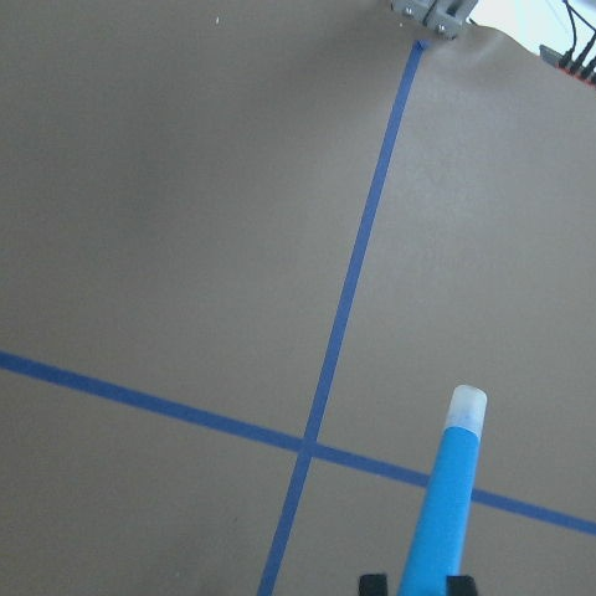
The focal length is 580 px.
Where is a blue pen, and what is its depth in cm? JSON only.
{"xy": [438, 543], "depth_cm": 17.3}
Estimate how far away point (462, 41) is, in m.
0.531
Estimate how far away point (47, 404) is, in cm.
36.7
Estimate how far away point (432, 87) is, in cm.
51.5
